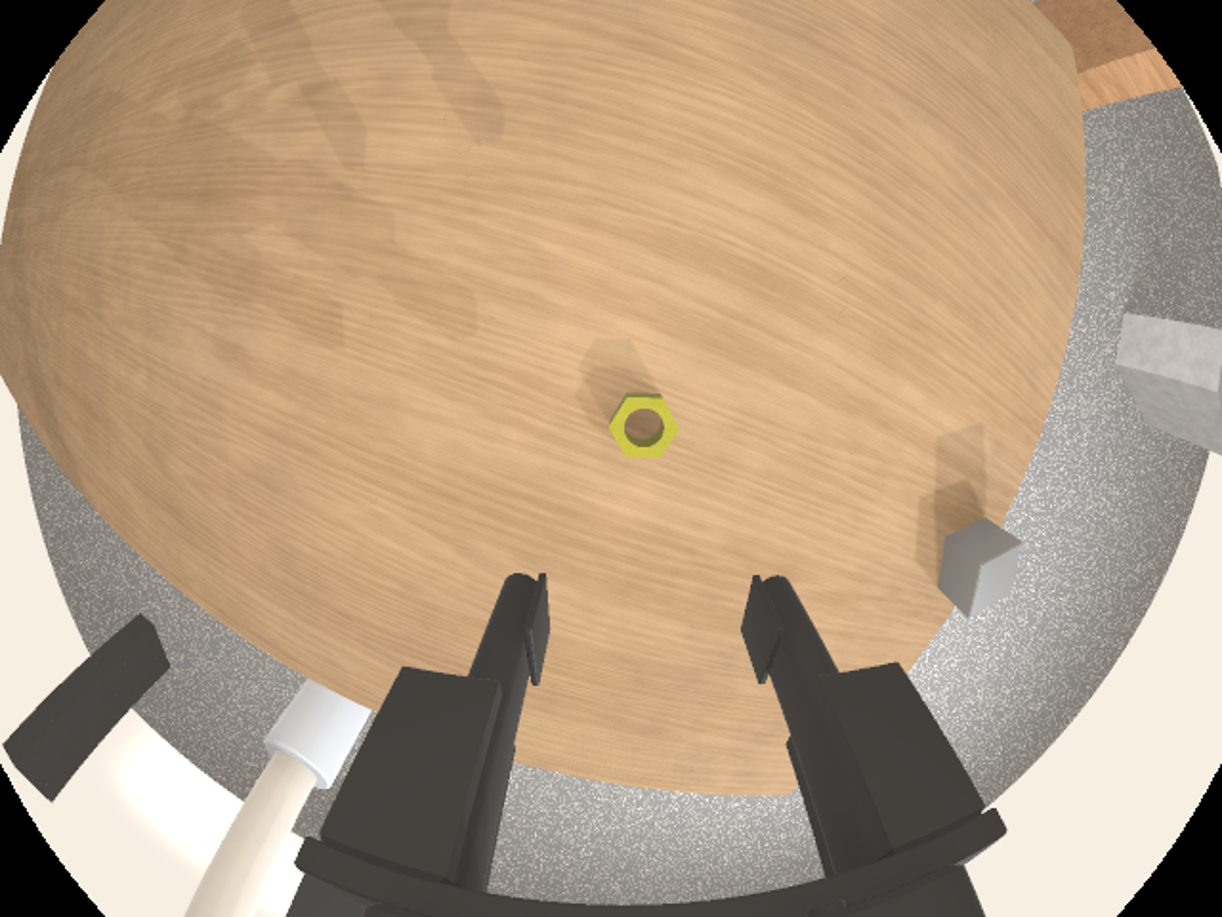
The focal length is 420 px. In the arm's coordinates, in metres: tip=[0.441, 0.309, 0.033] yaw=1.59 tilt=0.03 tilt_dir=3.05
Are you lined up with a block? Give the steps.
Block: at (978, 566)
Where the gripper would land: (635, 483)
Gap right in the image ~ 0.199 m
Gap up in the image ~ -0.036 m
Image right, in the arm's axes = (cos(yaw), sin(yaw)) = (cos(1.59), sin(1.59)) = (-0.019, 1.000)
Image up, in the arm's axes = (-sin(yaw), cos(yaw)) = (-1.000, -0.019)
Move = gap right * image right + gap up * image up = 0.199 * (-0.019, 1.000) + (-0.036) * (-1.000, -0.019) = (0.032, 0.200) m
Goal = tip + move = (0.441, 0.309) + (0.032, 0.200) = (0.473, 0.509) m
Length of the move = sqrt(0.032**2 + 0.200**2) = 0.203 m
Lined up (within 0.02 m)? 0.203 >= 0.02, so no
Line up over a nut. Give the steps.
Nut: at (648, 444)
Where the gripper would land: (635, 483)
Gap right in the image ~ 0.004 m
Gap up in the image ~ 0.022 m
Image right, in the arm's axes = (cos(yaw), sin(yaw)) = (cos(1.59), sin(1.59)) = (-0.019, 1.000)
Image up, in the arm's axes = (-sin(yaw), cos(yaw)) = (-1.000, -0.019)
Move = gap right * image right + gap up * image up = 0.004 * (-0.019, 1.000) + 0.022 * (-1.000, -0.019) = (-0.022, 0.004) m
Goal = tip + move = (0.441, 0.309) + (-0.022, 0.004) = (0.419, 0.313) m
Length of the move = sqrt((-0.022)**2 + 0.004**2) = 0.022 m
Lined up already (within 0.02 m)? 0.022 >= 0.02, so no
